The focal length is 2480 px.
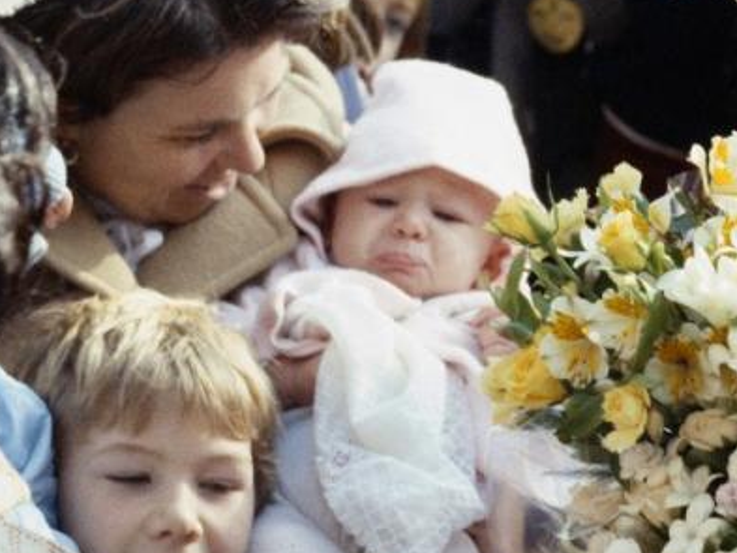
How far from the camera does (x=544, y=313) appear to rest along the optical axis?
2.26m

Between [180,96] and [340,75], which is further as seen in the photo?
[340,75]

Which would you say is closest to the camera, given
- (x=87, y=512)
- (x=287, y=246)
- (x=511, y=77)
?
(x=87, y=512)

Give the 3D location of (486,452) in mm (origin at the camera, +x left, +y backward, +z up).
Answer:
(-140, -2945, -208)

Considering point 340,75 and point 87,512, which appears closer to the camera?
point 87,512

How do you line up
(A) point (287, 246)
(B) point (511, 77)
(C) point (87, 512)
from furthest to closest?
(B) point (511, 77) > (A) point (287, 246) > (C) point (87, 512)

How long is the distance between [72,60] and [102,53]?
4 centimetres

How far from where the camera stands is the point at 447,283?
3.30 m

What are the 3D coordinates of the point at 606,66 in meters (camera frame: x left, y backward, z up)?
(-0.45, -4.70, 0.40)

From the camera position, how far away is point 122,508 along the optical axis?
9.12ft

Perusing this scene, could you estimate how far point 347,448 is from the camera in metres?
2.94

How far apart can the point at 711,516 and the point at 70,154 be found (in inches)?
48.4

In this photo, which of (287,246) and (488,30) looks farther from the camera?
(488,30)

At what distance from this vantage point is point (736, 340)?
81.4 inches

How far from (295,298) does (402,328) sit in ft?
0.46

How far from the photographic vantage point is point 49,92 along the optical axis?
5.98ft

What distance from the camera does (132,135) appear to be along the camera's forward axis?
309cm

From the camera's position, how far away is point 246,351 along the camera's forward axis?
2.90 meters

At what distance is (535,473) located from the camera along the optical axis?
8.01 feet

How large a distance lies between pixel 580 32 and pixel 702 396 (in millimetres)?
2726

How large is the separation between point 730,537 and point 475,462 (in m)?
0.92

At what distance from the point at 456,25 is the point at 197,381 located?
231 centimetres

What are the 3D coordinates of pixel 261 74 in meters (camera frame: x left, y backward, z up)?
(0.13, -3.15, 0.26)
